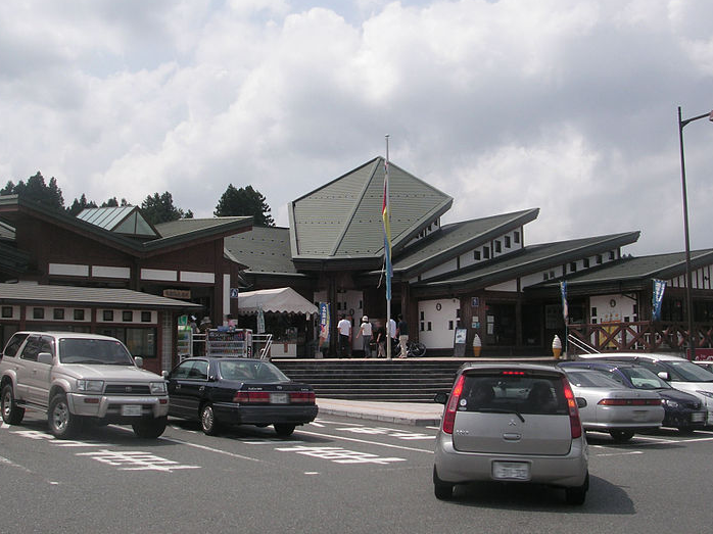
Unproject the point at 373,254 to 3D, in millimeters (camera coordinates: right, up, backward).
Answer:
(735, 535, -35532)

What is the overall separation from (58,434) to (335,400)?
11560 mm

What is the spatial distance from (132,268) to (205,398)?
48.1 feet

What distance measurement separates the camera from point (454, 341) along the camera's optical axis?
33.0m

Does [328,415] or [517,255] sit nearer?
[328,415]

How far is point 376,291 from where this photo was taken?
36.6 m

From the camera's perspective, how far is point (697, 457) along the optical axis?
13.9 meters

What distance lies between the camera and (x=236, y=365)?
16370mm

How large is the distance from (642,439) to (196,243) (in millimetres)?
19073

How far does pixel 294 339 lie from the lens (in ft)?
114

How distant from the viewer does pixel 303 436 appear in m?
16.3

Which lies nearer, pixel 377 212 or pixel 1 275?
pixel 1 275

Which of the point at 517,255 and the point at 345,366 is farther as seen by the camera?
the point at 517,255

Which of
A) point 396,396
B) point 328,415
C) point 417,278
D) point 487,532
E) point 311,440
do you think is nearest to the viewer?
point 487,532

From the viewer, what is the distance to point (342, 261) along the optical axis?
35.9 m

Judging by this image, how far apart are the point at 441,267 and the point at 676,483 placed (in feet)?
81.1

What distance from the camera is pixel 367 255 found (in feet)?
117

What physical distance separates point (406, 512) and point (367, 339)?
24.2 meters

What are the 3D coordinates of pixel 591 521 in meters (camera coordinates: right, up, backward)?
(2.42, -2.61, -8.43)

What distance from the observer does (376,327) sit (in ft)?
117

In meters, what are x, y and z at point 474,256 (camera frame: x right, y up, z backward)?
(5.34, 0.46, -36.90)

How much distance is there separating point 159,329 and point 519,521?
758 inches

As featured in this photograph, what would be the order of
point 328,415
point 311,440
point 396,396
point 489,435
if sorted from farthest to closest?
point 396,396 → point 328,415 → point 311,440 → point 489,435
